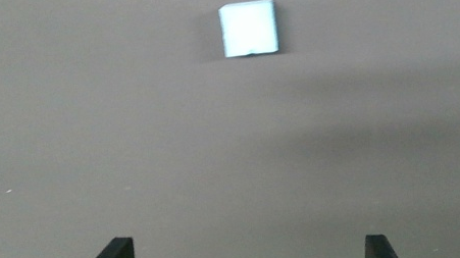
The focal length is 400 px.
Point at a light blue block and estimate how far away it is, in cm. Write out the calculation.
Position in the image: (247, 21)
Opposite edges: (222, 31), (275, 25)
Apparent size = sqrt((275 - 222)^2 + (31 - 25)^2) = 53 px
Physical size ≈ 6.4 cm
Depth = focal length * physical size / apparent size = 400 * 6.4 / 53 = 48.3 cm
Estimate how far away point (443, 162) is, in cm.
59.4
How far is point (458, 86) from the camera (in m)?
0.56
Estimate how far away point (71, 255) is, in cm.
64.7
